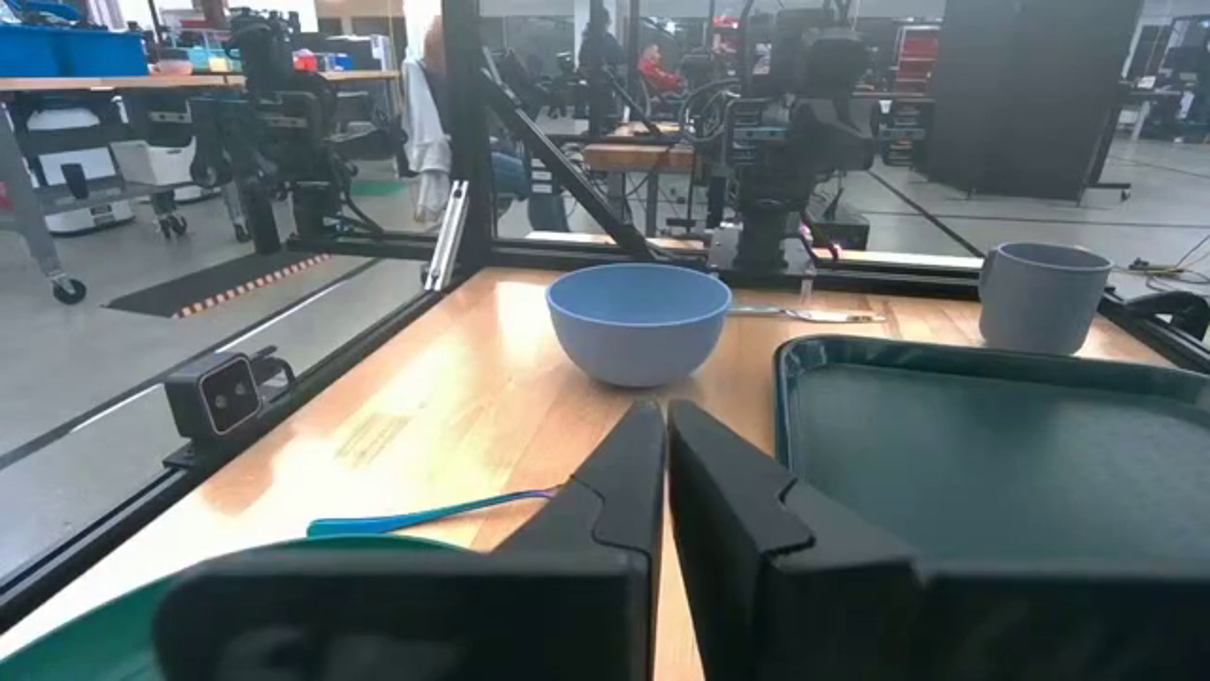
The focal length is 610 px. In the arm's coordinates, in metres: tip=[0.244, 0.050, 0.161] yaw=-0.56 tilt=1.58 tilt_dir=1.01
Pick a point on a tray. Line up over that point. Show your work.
Tray: at (984, 436)
Where the gripper would land: below the image
Gap right in the image ≈ 0.256 m
Gap up in the image ≈ 0.280 m
Image right, in the arm's axes = (cos(yaw), sin(yaw)) = (cos(-0.56), sin(-0.56)) = (0.847, -0.531)
Image up, in the arm's axes = (-sin(yaw), cos(yaw)) = (0.531, 0.847)
Move = gap right × image right + gap up × image up = 0.256 × (0.847, -0.531) + 0.280 × (0.531, 0.847) = (0.366, 0.101) m
New position = tip + move = (0.244, 0.050) + (0.366, 0.101) = (0.610, 0.151) m
Length of the move = √(0.366² + 0.101²) = 0.380 m
Lined up before moving (within 0.02 m)? 0.380 ≥ 0.02, so no
